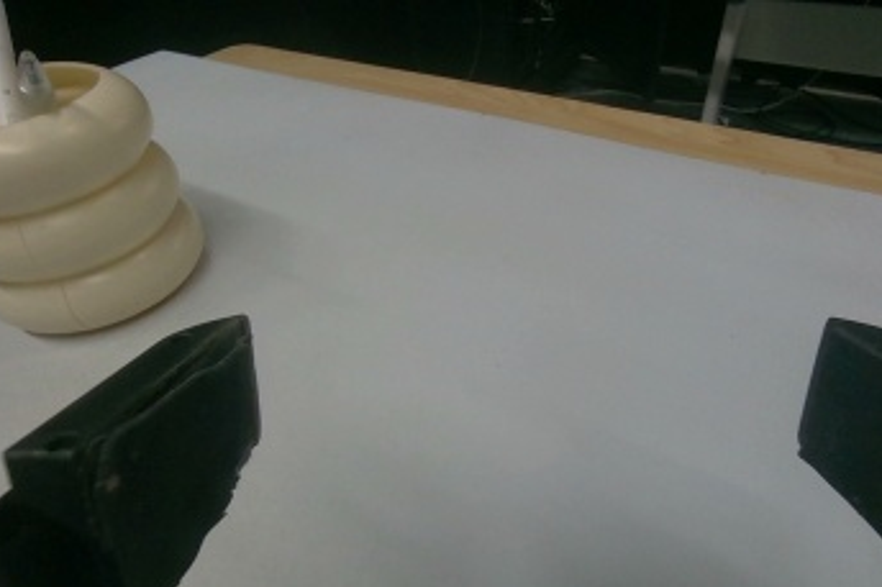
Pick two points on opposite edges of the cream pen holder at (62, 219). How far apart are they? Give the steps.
Real span ~ 9.5 cm
Opposite edges: (46, 114), (81, 329)
Apparent span = sqrt((81 - 46)**2 + (329 - 114)**2) = 218 px
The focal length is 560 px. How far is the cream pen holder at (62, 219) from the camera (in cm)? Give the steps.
Distance = focal length * real span / apparent span = 560 * 9.5 / 218 = 24.4 cm
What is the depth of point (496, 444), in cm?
21.0
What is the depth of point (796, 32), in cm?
139.5
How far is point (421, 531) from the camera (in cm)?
18.7
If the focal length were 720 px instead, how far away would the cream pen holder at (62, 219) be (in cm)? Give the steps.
Distance = focal length * real span / apparent span = 720 * 9.5 / 218 = 31.4 cm
